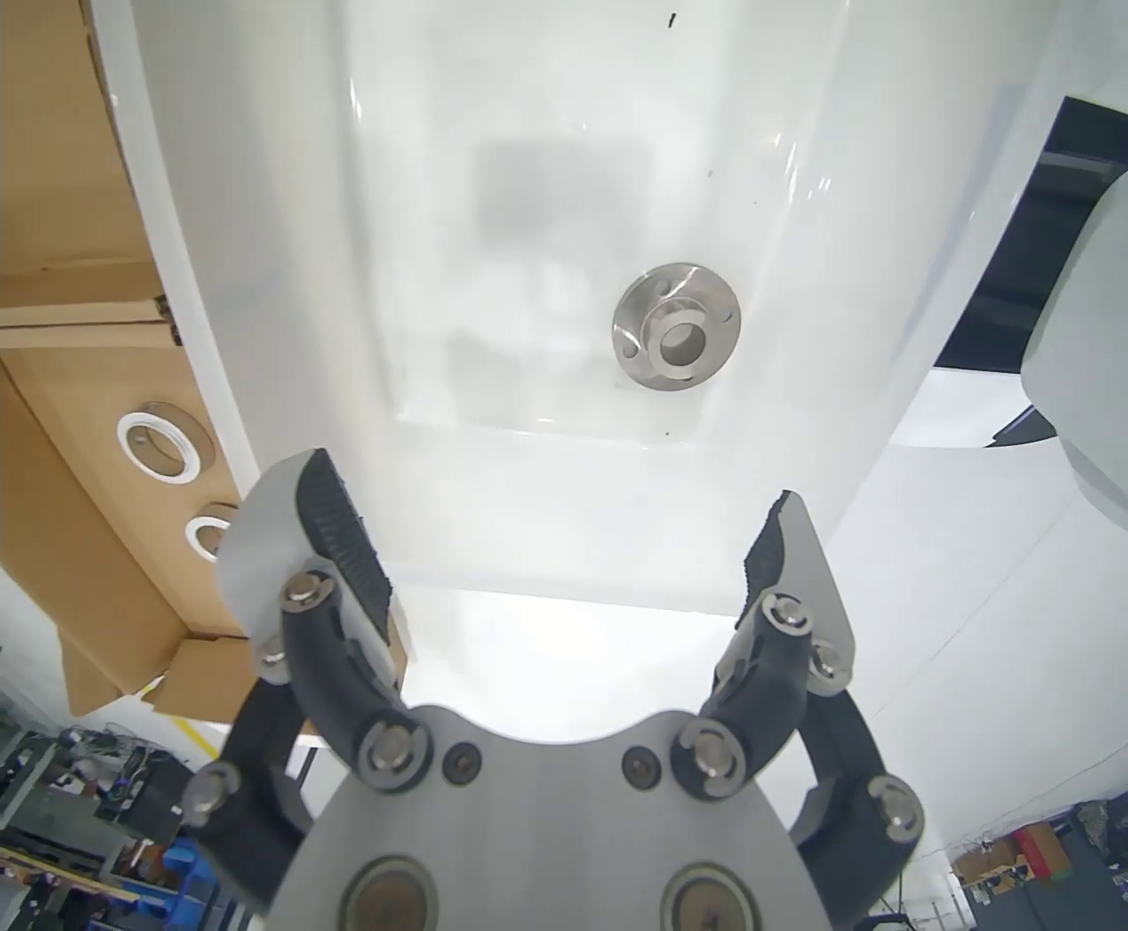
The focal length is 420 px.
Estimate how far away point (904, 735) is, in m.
2.185
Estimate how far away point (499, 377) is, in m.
0.210
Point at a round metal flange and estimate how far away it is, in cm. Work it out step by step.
Location: (675, 328)
Edge pixels: (612, 326), (739, 326)
Apparent size = 739 - 612 = 127 px
Actual size ~ 5.4 cm
Distance = focal length * actual size / apparent size = 420 * 5.4 / 127 = 17.9 cm
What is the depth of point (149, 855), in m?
2.877
